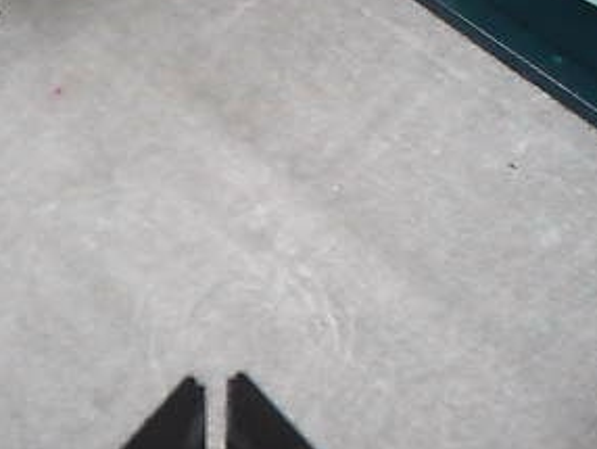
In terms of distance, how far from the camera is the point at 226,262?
313 mm

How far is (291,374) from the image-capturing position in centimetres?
30.1

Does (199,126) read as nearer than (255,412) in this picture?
No

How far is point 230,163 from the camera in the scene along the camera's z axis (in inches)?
12.69

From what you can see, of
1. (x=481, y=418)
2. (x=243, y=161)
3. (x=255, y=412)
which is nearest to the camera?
(x=255, y=412)

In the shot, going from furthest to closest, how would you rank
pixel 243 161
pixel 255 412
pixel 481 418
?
1. pixel 243 161
2. pixel 481 418
3. pixel 255 412

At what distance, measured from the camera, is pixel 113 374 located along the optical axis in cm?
30.7

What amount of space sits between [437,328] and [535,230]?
0.04 m

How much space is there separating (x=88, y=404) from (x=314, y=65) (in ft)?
0.45

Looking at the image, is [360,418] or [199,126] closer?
[360,418]

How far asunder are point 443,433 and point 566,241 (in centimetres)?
7.1

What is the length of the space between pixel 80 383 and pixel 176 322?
3.7cm

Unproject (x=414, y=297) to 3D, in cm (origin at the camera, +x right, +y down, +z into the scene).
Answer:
(3.6, 2.3, 30.5)

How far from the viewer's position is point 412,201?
31.3 centimetres

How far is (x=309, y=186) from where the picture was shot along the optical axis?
1.042 feet

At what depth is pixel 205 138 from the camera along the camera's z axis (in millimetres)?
326

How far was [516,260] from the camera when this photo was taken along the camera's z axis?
12.00 inches

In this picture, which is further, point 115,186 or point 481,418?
point 115,186

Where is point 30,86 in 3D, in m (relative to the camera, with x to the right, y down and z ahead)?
(-0.099, -0.051, 0.339)

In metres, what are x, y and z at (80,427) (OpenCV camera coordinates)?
(-0.071, 0.066, 0.303)

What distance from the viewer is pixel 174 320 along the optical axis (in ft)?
1.01

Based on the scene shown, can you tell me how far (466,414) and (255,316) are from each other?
7.1 cm
